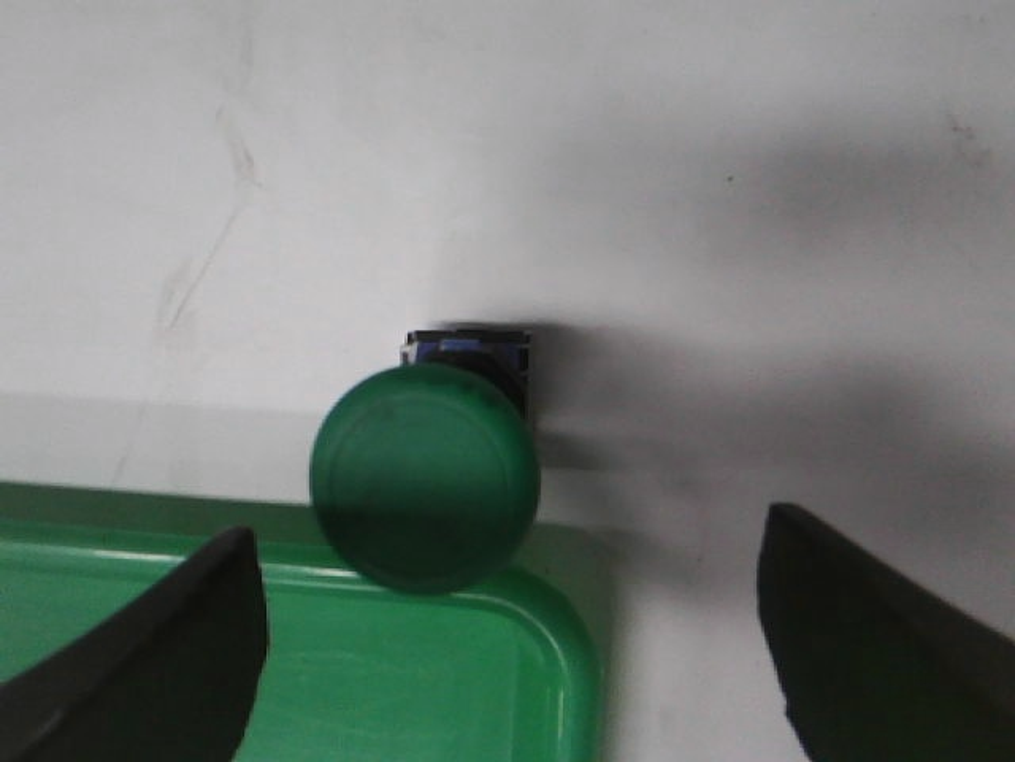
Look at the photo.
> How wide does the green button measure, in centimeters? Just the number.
3.8
